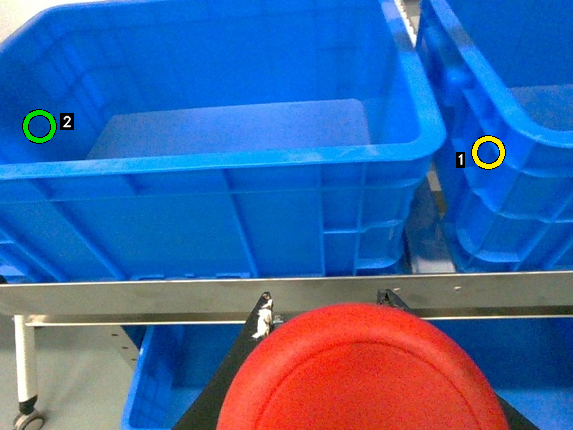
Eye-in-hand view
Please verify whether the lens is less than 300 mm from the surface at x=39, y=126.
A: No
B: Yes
A
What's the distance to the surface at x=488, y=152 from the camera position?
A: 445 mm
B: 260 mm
B
